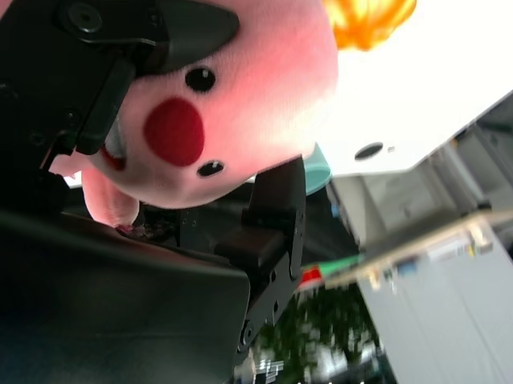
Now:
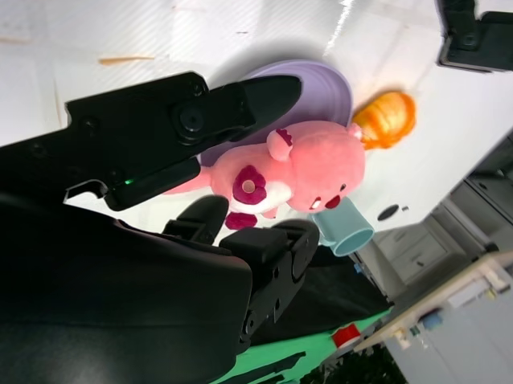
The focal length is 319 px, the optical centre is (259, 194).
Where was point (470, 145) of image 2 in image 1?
[492, 73]
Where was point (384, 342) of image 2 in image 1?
[357, 281]
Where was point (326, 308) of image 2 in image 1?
hidden
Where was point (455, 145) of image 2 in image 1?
[471, 70]
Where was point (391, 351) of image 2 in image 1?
[363, 291]
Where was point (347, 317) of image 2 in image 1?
[311, 258]
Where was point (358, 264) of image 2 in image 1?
[335, 206]
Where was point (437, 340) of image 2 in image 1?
[408, 286]
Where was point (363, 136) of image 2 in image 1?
[325, 18]
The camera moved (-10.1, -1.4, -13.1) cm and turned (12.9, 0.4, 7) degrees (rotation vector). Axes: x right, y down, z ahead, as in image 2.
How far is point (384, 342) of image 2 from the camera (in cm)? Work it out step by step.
In image 1: (357, 281)
Lens distortion: small
Corrected for the turn = (357, 281) rotated by (-12.9, -0.4, -7) degrees = (379, 350)
Shift in y = 350 - 342 = 8 px, too small to triangulate
Estimated depth: about 248.1 cm
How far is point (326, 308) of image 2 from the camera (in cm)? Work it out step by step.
In image 1: hidden, so can't triangulate
Estimated depth: about 101.4 cm
